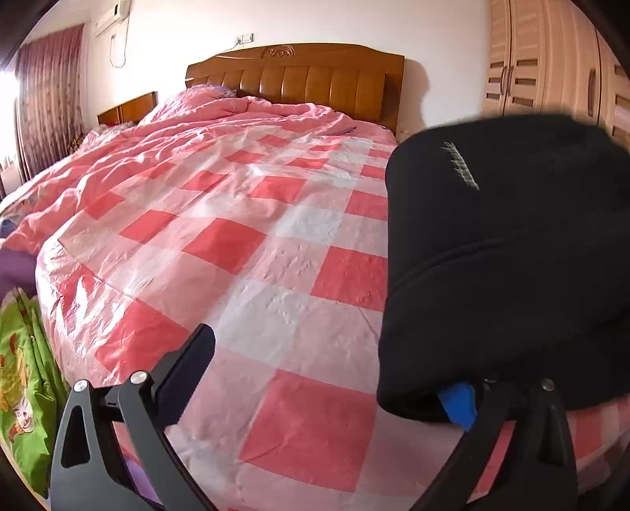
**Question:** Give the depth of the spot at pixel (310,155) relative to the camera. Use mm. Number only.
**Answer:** 392

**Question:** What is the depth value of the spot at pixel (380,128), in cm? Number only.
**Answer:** 127.4

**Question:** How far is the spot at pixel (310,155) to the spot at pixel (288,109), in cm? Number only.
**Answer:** 107.5

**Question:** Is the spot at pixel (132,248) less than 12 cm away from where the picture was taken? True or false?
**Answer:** false

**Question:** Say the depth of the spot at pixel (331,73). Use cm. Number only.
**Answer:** 127.9

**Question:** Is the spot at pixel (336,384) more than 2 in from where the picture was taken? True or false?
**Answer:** true

